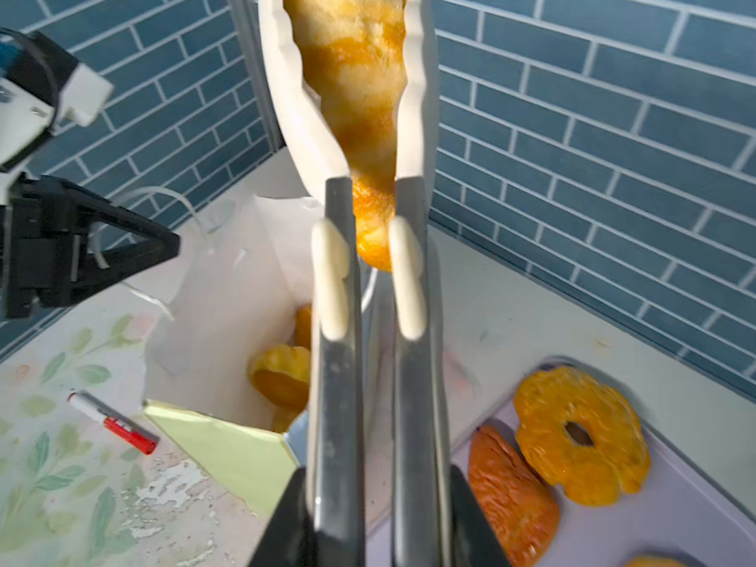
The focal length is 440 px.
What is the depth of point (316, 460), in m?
0.071
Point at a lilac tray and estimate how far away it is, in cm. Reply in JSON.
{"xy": [678, 519], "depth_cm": 46.9}
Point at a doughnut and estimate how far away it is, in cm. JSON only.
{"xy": [581, 439], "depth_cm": 50.6}
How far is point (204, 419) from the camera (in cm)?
30.1
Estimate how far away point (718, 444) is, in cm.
51.2
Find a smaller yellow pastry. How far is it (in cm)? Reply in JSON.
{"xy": [278, 371], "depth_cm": 47.7}
